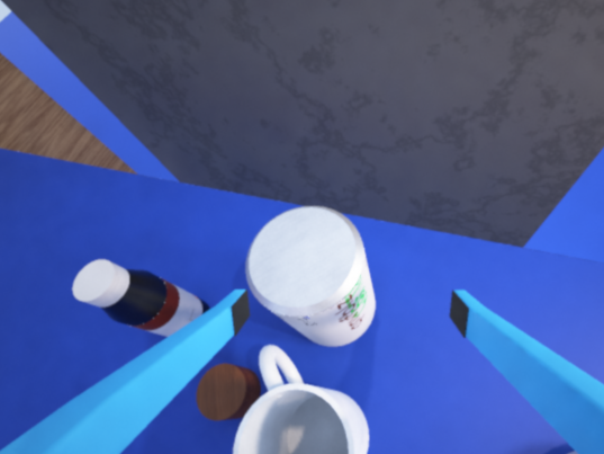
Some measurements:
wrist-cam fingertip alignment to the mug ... Left: 3.9 cm, down: 13.6 cm
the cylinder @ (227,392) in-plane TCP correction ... Left: 9.3 cm, down: 9.6 cm
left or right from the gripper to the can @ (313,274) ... Left
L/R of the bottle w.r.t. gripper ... Left
